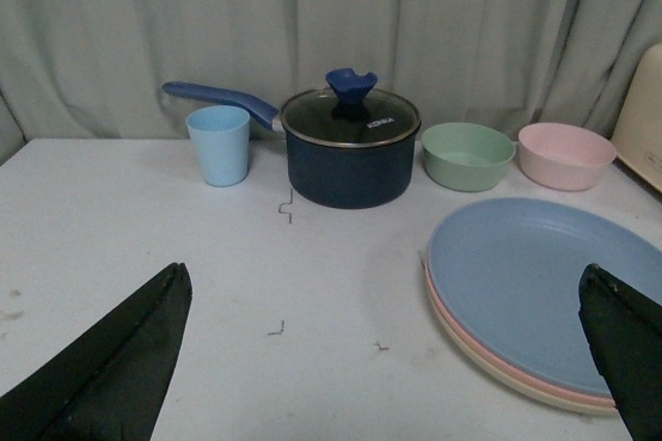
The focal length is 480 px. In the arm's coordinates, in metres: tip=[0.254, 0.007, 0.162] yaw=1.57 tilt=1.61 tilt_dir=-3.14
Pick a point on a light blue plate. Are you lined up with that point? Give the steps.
Light blue plate: at (510, 258)
Going straight down, the gripper lands: below the picture
Error right in the picture ≈ 0.176 m
Error up in the picture ≈ 0.295 m
Picture right, in the arm's axes = (cos(yaw), sin(yaw)) = (cos(1.57), sin(1.57)) = (0.001, 1.000)
Picture up, in the arm's axes = (-sin(yaw), cos(yaw)) = (-1.000, 0.001)
Move = error right × picture right + error up × picture up = 0.176 × (0.001, 1.000) + 0.295 × (-1.000, 0.001) = (-0.295, 0.176) m
Goal = tip + move = (0.254, 0.007) + (-0.295, 0.176) = (-0.041, 0.183) m
Length of the move = √((-0.295)² + 0.176²) = 0.344 m
Lined up (within 0.02 m)? 0.344 ≥ 0.02, so no
